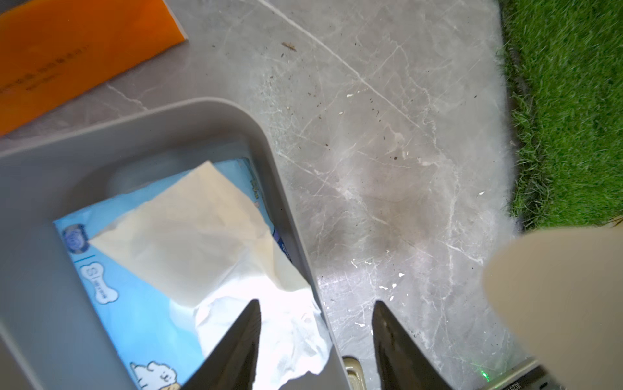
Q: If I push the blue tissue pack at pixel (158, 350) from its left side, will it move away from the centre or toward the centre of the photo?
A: toward the centre
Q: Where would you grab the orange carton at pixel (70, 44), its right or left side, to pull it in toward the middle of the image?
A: right
